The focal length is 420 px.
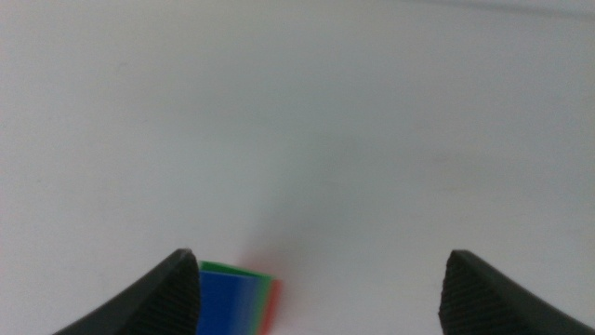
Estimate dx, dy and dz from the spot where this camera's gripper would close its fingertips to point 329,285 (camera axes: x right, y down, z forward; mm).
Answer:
(29, 76, 275)

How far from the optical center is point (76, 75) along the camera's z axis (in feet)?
1.591

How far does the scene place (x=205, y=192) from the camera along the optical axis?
43.2cm

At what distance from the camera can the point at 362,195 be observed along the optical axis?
0.414 meters

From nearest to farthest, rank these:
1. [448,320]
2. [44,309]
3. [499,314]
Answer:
[499,314] → [448,320] → [44,309]

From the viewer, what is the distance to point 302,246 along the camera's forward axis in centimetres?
40.7

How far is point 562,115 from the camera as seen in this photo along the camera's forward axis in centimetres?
41.5

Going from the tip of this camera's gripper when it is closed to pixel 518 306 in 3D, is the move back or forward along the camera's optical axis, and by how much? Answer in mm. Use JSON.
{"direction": "back", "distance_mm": 32}

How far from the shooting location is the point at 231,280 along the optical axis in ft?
0.967

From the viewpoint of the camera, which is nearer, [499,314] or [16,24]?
[499,314]

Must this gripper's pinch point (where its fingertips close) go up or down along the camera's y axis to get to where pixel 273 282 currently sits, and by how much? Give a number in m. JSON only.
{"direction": "down", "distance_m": 0.075}

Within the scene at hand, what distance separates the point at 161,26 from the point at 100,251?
0.260 m

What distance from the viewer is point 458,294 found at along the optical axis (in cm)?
10.5

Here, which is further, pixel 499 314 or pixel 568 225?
pixel 568 225

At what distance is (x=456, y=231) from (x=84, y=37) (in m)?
0.463

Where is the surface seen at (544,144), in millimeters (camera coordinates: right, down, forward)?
(245, -24, 409)

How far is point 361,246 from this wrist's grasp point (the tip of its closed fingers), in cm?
29.1

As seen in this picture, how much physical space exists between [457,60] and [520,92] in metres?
0.069

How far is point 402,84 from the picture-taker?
1.447 feet

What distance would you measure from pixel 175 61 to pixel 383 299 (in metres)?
0.335

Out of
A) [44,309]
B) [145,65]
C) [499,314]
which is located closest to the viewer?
[499,314]

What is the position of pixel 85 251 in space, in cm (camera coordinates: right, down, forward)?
(-20.9, 8.3, 42.9)

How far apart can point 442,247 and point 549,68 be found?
0.711 feet

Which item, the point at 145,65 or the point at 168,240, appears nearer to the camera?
the point at 168,240

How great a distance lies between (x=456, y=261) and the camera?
0.112 m

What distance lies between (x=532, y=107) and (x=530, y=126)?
2.0cm

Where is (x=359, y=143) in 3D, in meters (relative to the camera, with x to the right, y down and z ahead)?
(0.069, -0.026, 0.429)
